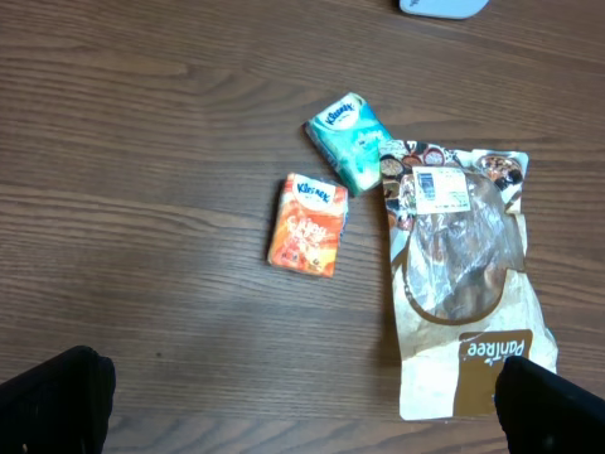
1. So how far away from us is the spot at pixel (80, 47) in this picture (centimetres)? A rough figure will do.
33 cm.
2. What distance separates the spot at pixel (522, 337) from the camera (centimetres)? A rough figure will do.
32 cm.
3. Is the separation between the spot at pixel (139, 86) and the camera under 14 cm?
No.
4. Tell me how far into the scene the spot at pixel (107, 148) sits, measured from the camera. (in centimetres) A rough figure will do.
32 cm.
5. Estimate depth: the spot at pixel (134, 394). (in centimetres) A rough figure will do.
30 cm.
